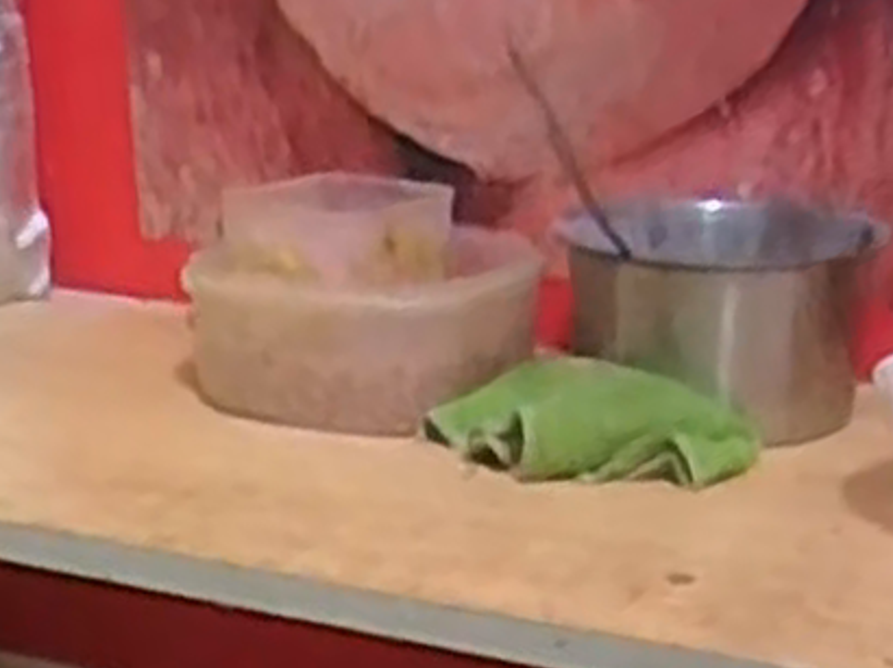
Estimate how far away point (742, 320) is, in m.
0.78
